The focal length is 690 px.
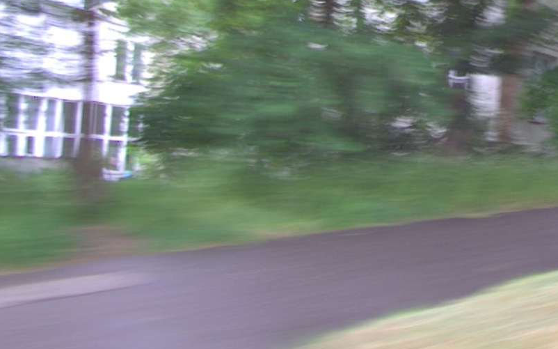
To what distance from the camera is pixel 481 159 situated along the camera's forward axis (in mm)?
11110

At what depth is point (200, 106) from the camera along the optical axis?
1260 cm

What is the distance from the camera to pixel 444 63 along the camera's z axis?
32.8ft

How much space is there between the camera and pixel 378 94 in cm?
883

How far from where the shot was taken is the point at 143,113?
11865 mm

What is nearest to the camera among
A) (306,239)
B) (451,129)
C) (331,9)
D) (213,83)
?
(306,239)

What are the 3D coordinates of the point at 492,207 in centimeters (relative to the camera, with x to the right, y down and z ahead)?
(325, 51, 1019)

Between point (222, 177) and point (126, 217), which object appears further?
point (222, 177)

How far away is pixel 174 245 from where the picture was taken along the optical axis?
24.0 ft

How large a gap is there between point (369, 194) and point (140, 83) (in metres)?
4.77

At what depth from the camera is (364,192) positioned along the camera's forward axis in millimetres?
9016

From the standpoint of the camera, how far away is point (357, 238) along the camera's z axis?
7.69 m

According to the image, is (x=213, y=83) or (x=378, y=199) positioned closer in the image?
(x=378, y=199)

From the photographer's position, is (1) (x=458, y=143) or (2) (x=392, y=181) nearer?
(2) (x=392, y=181)

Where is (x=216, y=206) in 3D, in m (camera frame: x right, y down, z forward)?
(-0.64, 0.34, 7.92)

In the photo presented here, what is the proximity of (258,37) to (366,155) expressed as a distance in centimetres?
237

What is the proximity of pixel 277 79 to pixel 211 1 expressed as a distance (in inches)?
287

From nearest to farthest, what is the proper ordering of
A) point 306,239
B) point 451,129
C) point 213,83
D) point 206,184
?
1. point 306,239
2. point 206,184
3. point 213,83
4. point 451,129

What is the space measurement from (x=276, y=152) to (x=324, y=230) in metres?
3.03

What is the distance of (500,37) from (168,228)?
6.08 m

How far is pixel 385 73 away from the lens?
32.9 ft

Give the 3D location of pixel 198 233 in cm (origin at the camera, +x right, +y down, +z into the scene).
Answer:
(-79, 58, 755)

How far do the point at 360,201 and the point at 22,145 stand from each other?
12.8 ft
